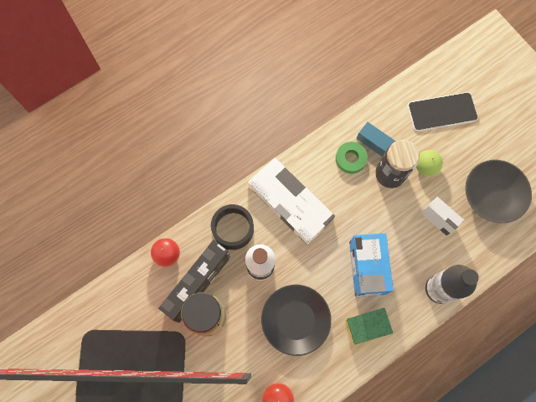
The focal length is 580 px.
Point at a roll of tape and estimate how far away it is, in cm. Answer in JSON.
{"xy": [353, 149], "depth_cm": 132.8}
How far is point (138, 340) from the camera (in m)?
1.222
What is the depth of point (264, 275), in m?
1.200
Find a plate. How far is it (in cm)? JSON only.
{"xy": [296, 320], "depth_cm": 124.1}
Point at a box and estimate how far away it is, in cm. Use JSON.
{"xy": [195, 280], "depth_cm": 117.9}
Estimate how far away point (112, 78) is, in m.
2.116
